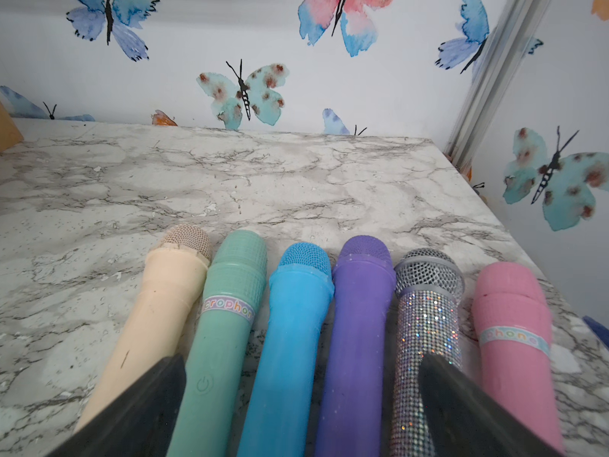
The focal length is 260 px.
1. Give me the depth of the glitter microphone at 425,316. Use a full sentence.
The camera depth at the glitter microphone at 425,316 is 0.17 metres.
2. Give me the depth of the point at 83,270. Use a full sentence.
The camera depth at the point at 83,270 is 0.22 metres.
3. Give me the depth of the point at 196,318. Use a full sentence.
The camera depth at the point at 196,318 is 0.20 metres.
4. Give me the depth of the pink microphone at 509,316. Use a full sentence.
The camera depth at the pink microphone at 509,316 is 0.18 metres.
